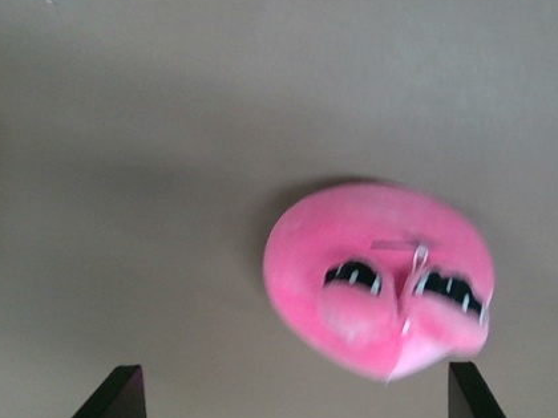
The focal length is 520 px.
the toy at (373,275) z distance from camera	12.1 inches.
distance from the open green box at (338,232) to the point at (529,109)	Not in view.
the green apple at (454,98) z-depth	Not visible.
